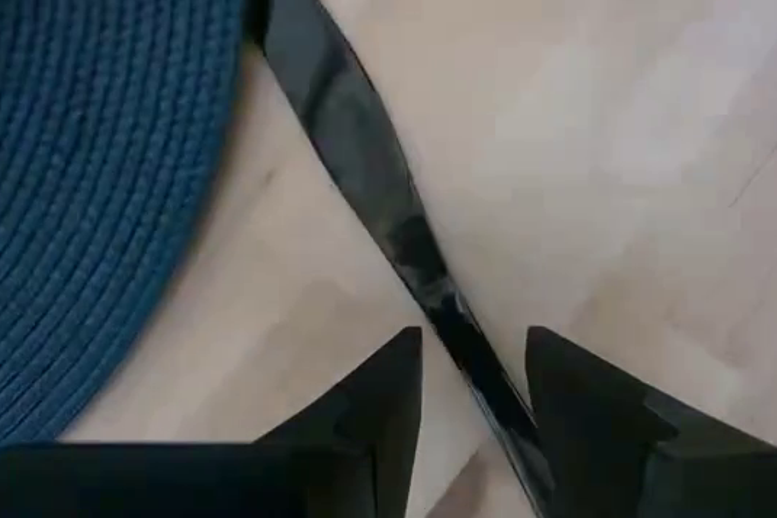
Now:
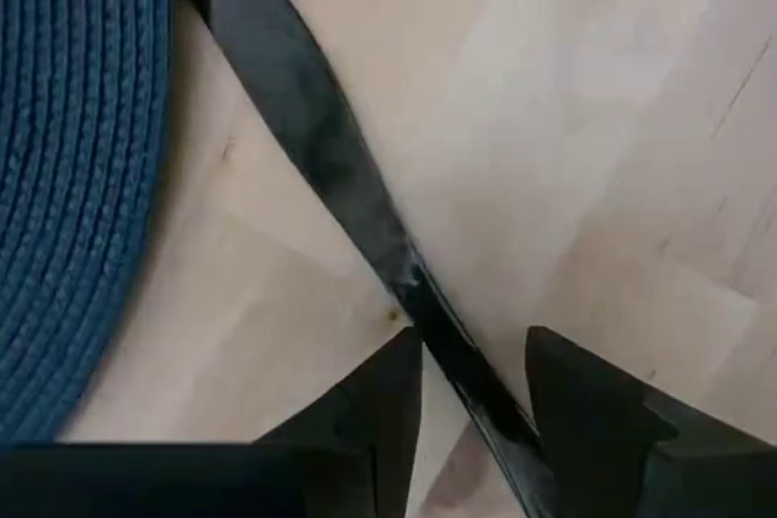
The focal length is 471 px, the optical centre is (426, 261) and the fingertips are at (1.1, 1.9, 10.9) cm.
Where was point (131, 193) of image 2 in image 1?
[174, 205]
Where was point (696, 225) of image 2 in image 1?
[698, 295]
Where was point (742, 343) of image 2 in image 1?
[724, 407]
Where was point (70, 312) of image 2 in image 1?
[95, 311]
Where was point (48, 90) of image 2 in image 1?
[103, 95]
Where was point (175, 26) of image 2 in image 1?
[241, 60]
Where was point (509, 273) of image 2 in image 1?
[534, 316]
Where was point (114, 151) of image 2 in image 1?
[161, 163]
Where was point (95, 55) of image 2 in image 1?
[155, 69]
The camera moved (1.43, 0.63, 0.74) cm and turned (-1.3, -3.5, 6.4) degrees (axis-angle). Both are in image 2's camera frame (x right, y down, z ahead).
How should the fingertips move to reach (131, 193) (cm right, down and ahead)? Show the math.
Same point in image 1: (174, 205)
Lens distortion: small
Corrected for the turn = (174, 205) rotated by (1.3, 3.5, -6.4) degrees = (204, 222)
Shift in x = 204 - 131 = 73 px
Pixels from centre = 204 - 426 = -222 px
Depth = (focal length · move right - pixels from centre · move ahead) / shift = (471 · 1.43 - (-222) · 0.74) / 73 = (673.53 - (-164.28)) / 73 = 837.81 / 73 = 11.5 cm
Right of the camera = (x - centre x) · depth / focal length = (131 - 426) · 11.5 / 471 = -7.2 cm
Down from the camera = (y - centre y) · depth / focal length = (193 - 261) · 11.5 / 471 = -1.7 cm
From the fingertips = (right, down, depth) - fingertips = (-7.2, -1.7, 11.5) - (1.1, 1.9, 10.9) = (-8.3, -3.6, 0.6) cm
Would closing now pinch that exact spot? no
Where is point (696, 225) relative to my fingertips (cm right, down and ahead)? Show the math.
Same point in image 1: (698, 295)
Lens distortion: small
Corrected for the turn = (698, 295) rotated by (1.3, 3.5, -6.4) degrees = (739, 252)
Shift in x = 739 - 696 = 43 px
Pixels from centre = 739 - 426 = 313 px
Depth = (focal length · move right - pixels from centre · move ahead) / shift = (471 · 1.43 - 313 · 0.74) / 43 = (673.53 - 231.62) / 43 = 441.91 / 43 = 10.3 cm
Right of the camera = (x - centre x) · depth / focal length = (696 - 426) · 10.3 / 471 = 5.9 cm
Down from the camera = (y - centre y) · depth / focal length = (225 - 261) · 10.3 / 471 = -0.8 cm
From the fingertips = (right, down, depth) - fingertips = (5.9, -0.8, 10.3) - (1.1, 1.9, 10.9) = (4.8, -2.7, -0.6) cm
Would closing now pinch that exact spot? no
